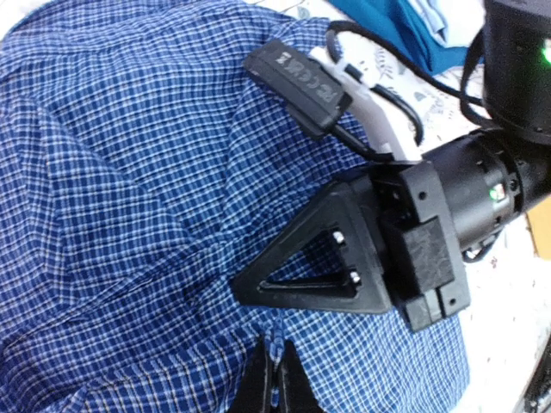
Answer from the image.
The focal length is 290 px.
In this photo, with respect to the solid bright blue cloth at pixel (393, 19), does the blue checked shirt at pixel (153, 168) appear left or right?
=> left
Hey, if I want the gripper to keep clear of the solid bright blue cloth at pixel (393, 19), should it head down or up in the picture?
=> down
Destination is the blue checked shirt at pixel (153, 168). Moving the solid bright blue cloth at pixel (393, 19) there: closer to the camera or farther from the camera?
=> closer
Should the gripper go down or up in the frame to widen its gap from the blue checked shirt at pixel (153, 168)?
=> down
